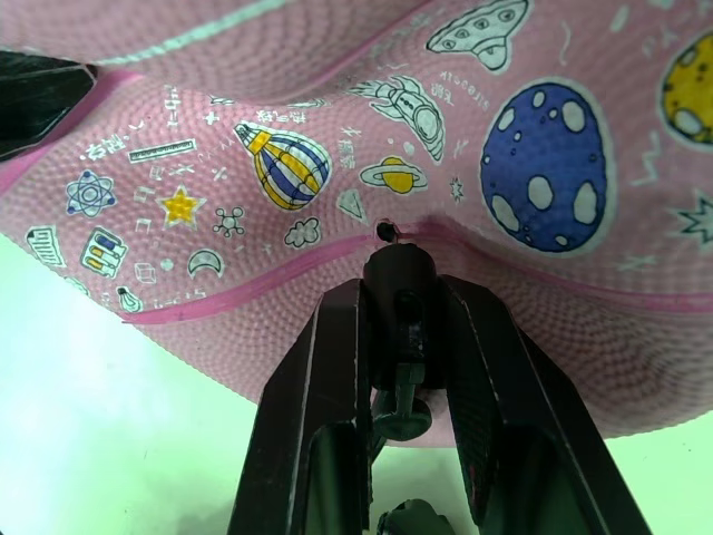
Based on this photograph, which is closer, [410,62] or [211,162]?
[410,62]

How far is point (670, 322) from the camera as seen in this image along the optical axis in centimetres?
6.4

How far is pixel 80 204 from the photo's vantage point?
9.6 centimetres

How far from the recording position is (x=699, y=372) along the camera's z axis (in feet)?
0.218

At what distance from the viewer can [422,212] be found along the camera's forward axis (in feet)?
0.329

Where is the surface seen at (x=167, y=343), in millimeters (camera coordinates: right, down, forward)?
(-47, 21, 108)

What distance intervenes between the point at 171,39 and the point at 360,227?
5.8 centimetres

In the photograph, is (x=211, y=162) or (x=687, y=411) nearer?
(x=687, y=411)

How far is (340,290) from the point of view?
0.292ft

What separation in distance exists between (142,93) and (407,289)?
0.071 m

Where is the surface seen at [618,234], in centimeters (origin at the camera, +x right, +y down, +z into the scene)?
(3.8, -0.3, 6.1)

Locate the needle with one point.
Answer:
(383, 231)

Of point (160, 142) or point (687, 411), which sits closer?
point (687, 411)

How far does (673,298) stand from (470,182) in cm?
3.7

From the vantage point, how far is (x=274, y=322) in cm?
10.6

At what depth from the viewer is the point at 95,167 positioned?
3.75 inches

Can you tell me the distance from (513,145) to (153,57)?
56 millimetres

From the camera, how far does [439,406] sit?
9.6 centimetres
